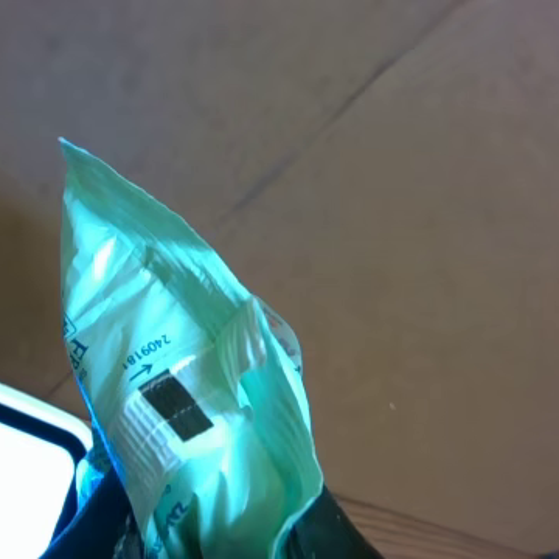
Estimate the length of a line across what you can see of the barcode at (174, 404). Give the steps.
True span ≈ 1.1 cm
Edge pixels: (153, 379), (200, 434)
Span in pixels = √((200 - 153)² + (434 - 379)²) = 72 px
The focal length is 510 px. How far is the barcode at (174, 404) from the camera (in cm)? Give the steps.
Depth = focal length · true span / span in pixels = 510 · 1.1 / 72 = 7.8 cm
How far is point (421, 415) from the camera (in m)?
0.360
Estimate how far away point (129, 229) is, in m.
0.093
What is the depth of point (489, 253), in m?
0.246
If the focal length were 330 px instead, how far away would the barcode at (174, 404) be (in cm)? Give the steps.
Depth = focal length · true span / span in pixels = 330 · 1.1 / 72 = 5.0 cm
